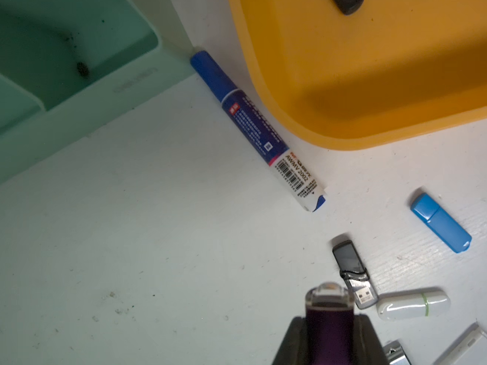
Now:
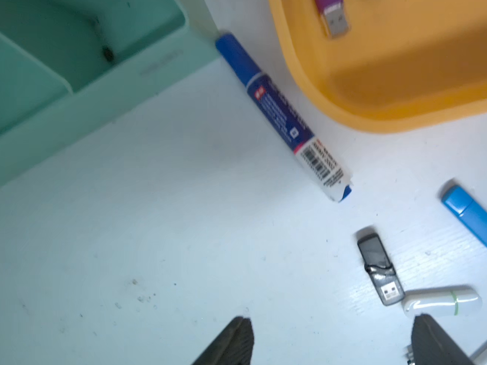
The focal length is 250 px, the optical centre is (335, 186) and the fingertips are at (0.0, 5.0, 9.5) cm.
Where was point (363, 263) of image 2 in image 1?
[338, 269]
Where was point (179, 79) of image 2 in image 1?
[155, 95]
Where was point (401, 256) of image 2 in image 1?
[374, 261]
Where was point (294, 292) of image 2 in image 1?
[272, 299]
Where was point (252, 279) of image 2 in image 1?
[231, 287]
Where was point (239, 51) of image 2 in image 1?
[214, 68]
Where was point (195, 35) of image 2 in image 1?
[169, 53]
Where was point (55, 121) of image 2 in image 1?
[27, 138]
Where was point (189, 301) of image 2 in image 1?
[168, 311]
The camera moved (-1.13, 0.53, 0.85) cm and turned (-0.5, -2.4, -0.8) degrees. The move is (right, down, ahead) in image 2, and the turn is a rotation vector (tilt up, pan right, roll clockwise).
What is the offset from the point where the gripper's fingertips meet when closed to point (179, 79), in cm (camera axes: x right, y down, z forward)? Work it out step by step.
In image 1: (155, 95)
Lens distortion: small, but non-square pixels can throw off triangulation
Depth by eye ≈ 17.7 cm
Right of the camera ≈ -11.0 cm
Down from the camera ≈ -7.1 cm
From the fingertips = (right, down, depth) − fingertips = (-11.0, -7.1, 17.7) − (0.0, 5.0, 9.5) = (-11.0, -12.1, 8.2) cm
Would the fingertips close on that exact spot? no
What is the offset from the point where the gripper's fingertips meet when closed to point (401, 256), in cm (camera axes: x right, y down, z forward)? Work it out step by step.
In image 1: (374, 261)
Lens distortion: small
Corrected for the turn = (374, 261) rotated by (0.5, 2.4, 0.8) degrees = (384, 260)
Disparity in x = 384 − 401 = -17 px
Pixels from centre = 384 − 335 = 49 px
Depth = (focal length × move right − pixels from centre × move ahead) ÷ disparity = (250 × (-1.13) − 49 × 0.85) ÷ (-17) = (-282.5 − 41.65) ÷ (-17) = -324.15 ÷ (-17) = 19.1 cm
Right of the camera ≈ 5.0 cm
Down from the camera ≈ 5.0 cm
From the fingertips = (right, down, depth) − fingertips = (5.0, 5.0, 19.1) − (0.0, 5.0, 9.5) = (5.0, 0.0, 9.6) cm
Would the fingertips close on that exact spot? no
